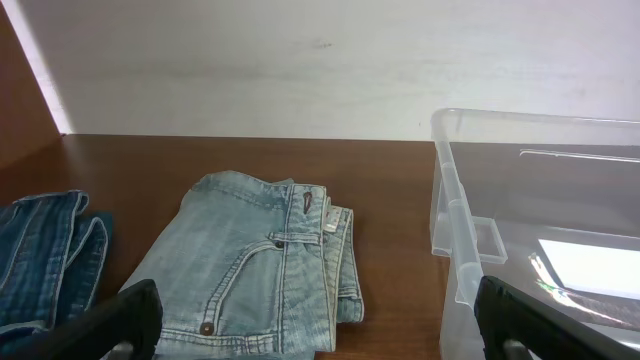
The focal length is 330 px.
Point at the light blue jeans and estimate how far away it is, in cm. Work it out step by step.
Pixel: (252, 271)
Edges: (140, 264), (354, 266)
Size in the image = √((354 − 140)² + (266 − 264)²) = 214 px
Real size ≈ 19.6 cm
Depth = focal length × real size / size in the image = 330 × 19.6 / 214 = 30.2 cm
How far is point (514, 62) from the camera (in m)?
0.544
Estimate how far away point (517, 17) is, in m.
0.511
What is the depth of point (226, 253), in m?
0.306
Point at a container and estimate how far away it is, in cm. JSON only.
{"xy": [536, 201], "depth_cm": 38.3}
